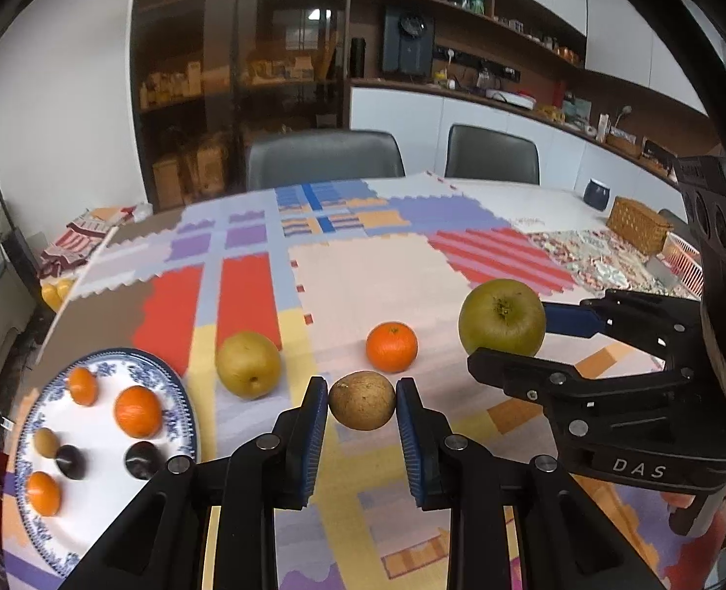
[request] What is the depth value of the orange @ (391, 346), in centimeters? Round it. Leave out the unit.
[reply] 22
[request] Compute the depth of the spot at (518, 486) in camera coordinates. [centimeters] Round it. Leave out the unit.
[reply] 6
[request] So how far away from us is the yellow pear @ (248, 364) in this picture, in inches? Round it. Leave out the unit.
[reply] 7
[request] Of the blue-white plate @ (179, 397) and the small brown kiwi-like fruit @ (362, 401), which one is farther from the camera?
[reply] blue-white plate
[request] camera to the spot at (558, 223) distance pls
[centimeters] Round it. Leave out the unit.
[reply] 56
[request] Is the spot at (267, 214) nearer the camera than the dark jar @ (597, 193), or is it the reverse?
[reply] spot at (267, 214)
